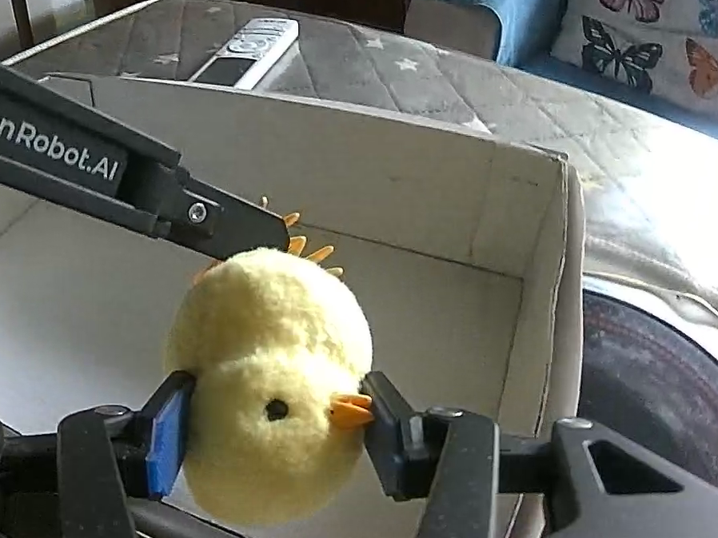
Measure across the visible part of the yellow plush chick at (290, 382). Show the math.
Real span: about 4.0 cm
Endpoints: (193, 399), (370, 369)
Apparent span = sqrt((370 - 193)^2 + (399 - 369)^2) = 180 px
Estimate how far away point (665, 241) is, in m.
0.29
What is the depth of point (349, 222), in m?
0.29
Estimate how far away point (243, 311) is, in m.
0.13
